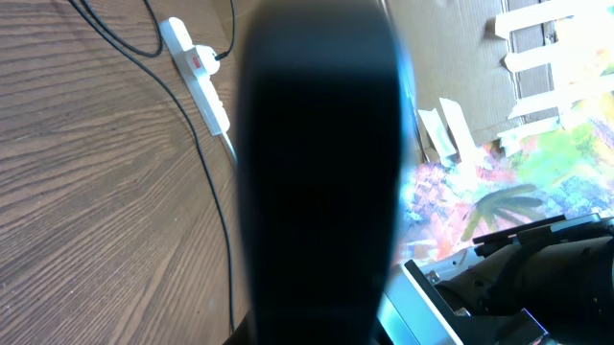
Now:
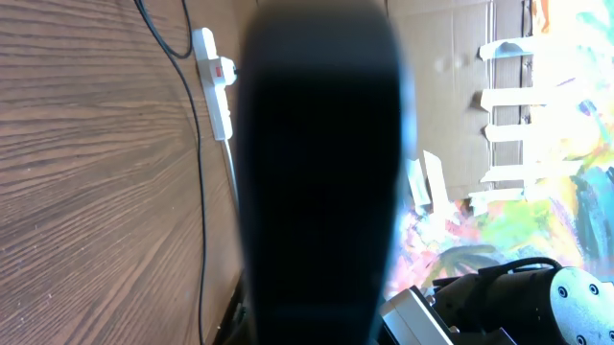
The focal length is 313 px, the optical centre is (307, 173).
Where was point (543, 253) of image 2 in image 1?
[591, 181]
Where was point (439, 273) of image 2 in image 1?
[478, 223]
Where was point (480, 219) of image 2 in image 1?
[513, 159]
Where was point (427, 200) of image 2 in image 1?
[452, 150]
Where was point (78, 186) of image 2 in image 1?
[50, 226]
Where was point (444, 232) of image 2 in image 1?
[476, 179]
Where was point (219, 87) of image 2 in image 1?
[202, 79]
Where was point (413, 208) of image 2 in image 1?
[438, 161]
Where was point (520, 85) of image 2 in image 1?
[538, 1]
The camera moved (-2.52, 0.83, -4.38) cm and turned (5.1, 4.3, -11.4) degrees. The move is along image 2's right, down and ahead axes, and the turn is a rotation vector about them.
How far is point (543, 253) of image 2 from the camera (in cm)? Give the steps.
Match in image 1: (591, 181)
Lens distortion: small
With the camera's turn undone = (591, 181) rotated by (-5.1, -4.3, 11.4) degrees = (545, 259)
Parallax in y = 259 - 253 = 6 px, too small to triangulate
Estimated depth: about 112.7 cm
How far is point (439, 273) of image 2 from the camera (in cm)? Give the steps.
Match in image 1: (478, 223)
Lens distortion: small
With the camera's turn undone = (478, 223) rotated by (-5.1, -4.3, 11.4) degrees = (437, 280)
Parallax in y = 280 - 273 = 7 px, too small to triangulate
Estimated depth: about 117.6 cm
